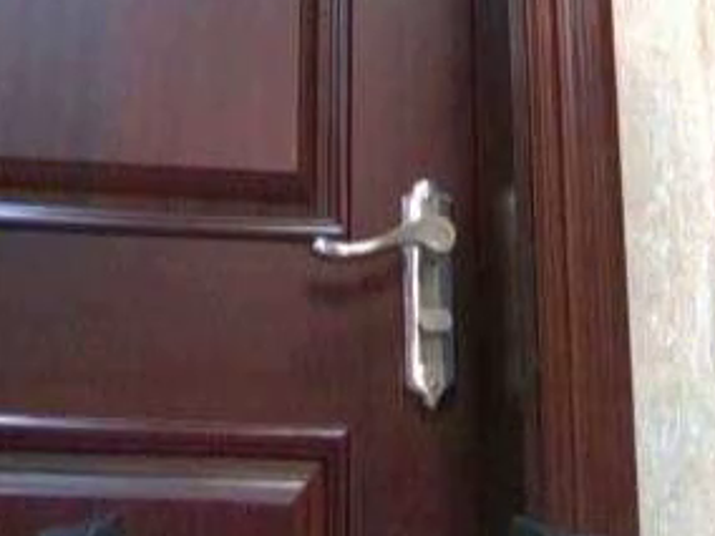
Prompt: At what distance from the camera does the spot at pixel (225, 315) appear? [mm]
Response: It's 667mm away.

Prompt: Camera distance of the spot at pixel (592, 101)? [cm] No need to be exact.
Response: Somewhere near 63cm.

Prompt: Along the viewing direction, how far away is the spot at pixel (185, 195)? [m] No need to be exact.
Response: Estimated at 0.68m.

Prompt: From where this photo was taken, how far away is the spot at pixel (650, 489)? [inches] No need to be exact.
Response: 24in, roughly.

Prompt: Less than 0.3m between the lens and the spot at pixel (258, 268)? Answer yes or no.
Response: no

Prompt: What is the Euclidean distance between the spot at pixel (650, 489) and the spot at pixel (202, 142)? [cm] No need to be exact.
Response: roughly 40cm

